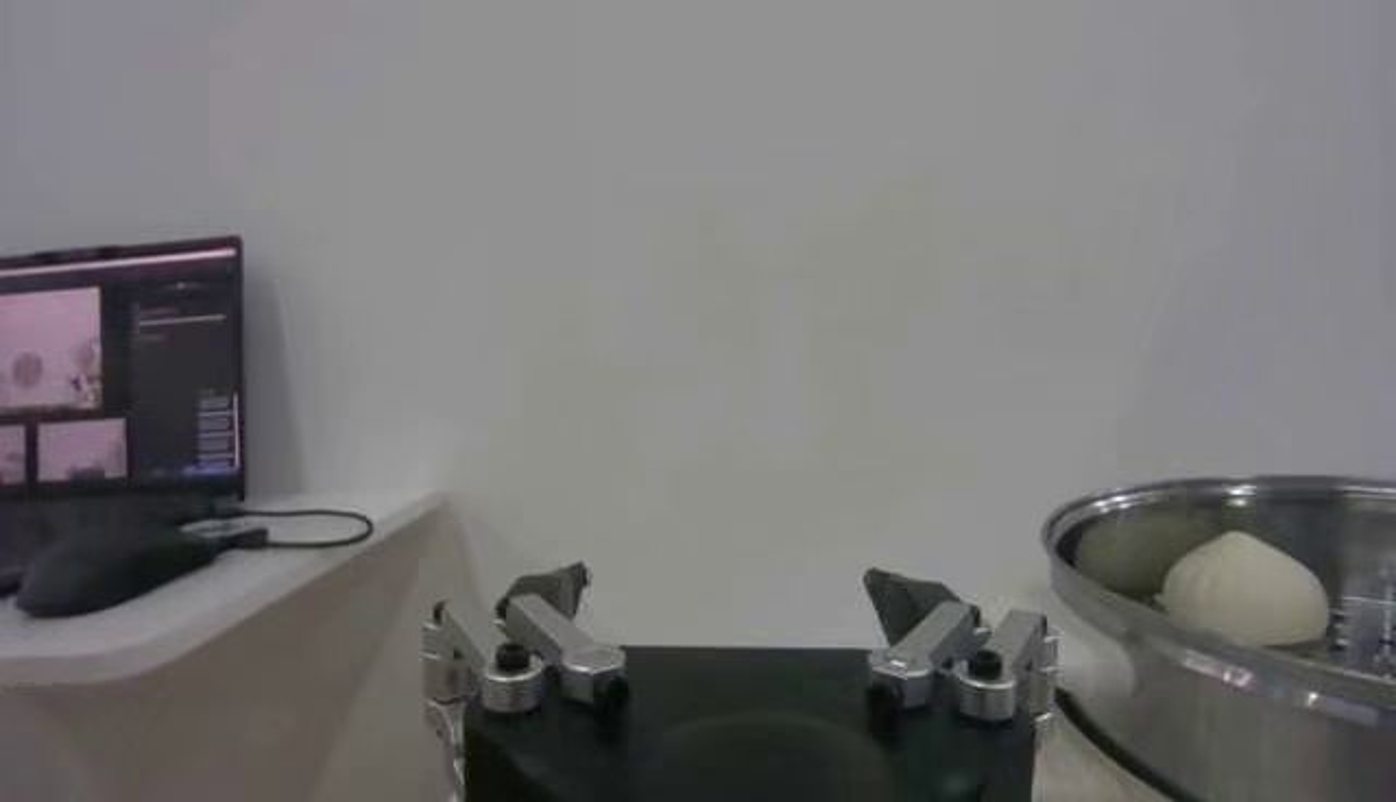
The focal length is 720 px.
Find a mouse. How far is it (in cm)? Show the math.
Location: (90, 574)
Opposite edges: (116, 539), (123, 600)
Span in the image = sqrt((123 - 116)**2 + (600 - 539)**2) = 61 px
Real span ~ 3.9 cm
Distance = focal length * real span / span in the image = 720 * 3.9 / 61 = 46.0 cm
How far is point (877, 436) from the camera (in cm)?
64.3
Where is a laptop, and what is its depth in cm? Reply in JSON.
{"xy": [123, 417], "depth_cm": 67.9}
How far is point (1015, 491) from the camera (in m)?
0.633
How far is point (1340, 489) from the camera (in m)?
0.429
